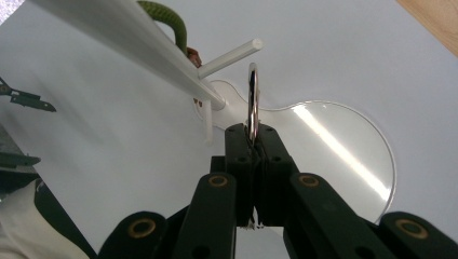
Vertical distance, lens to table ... 29.6 cm
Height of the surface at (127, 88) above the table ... 0.0 cm
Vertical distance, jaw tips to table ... 18.3 cm
